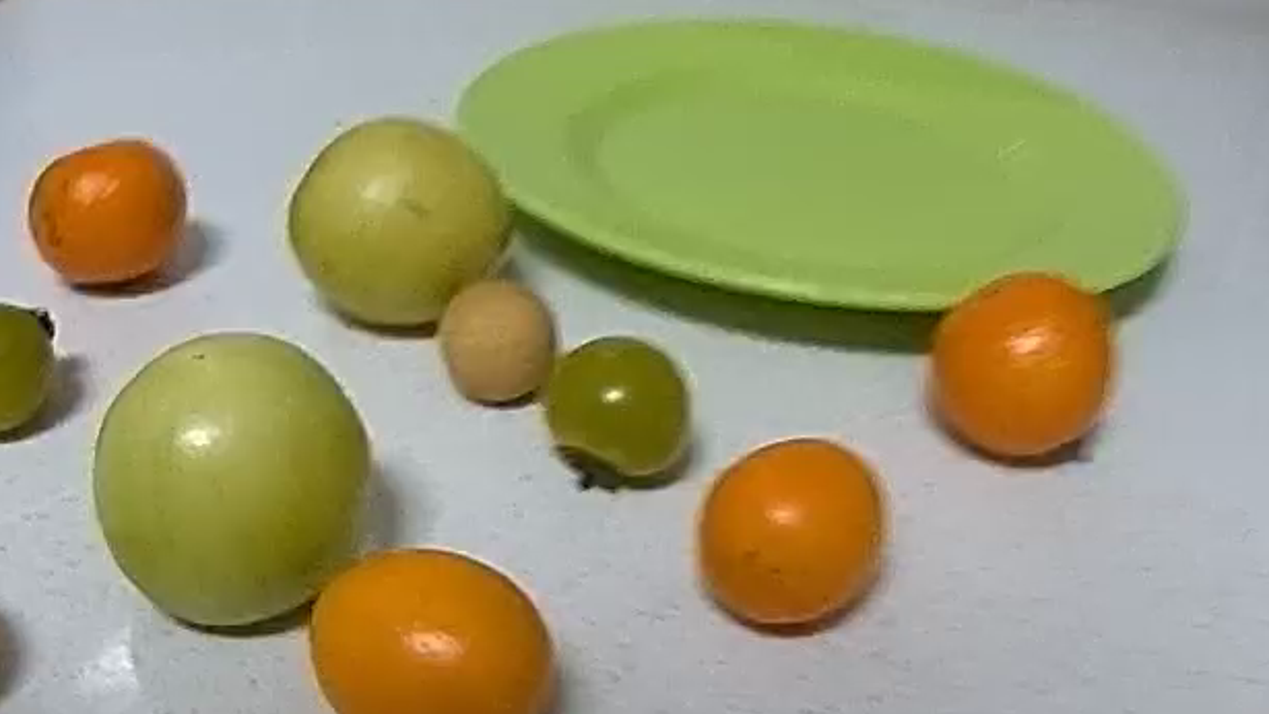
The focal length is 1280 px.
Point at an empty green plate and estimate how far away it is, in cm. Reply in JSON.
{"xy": [822, 161], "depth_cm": 39.3}
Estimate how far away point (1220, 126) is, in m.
0.473
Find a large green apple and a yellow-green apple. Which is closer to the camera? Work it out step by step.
Large green apple: at (232, 481), depth ~ 19.5 cm
Yellow-green apple: at (401, 221), depth ~ 27.7 cm
Depths: 19.5 < 27.7
Closer to the camera: large green apple
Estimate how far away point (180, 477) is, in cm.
19.5
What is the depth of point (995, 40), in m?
0.546
